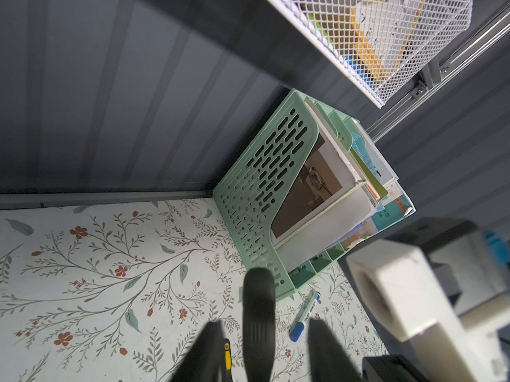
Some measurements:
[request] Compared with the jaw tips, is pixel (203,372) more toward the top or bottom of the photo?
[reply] bottom
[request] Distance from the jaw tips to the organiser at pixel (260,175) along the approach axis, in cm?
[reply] 33.2
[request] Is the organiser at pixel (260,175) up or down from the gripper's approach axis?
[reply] down
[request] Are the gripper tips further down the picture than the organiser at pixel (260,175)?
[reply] yes
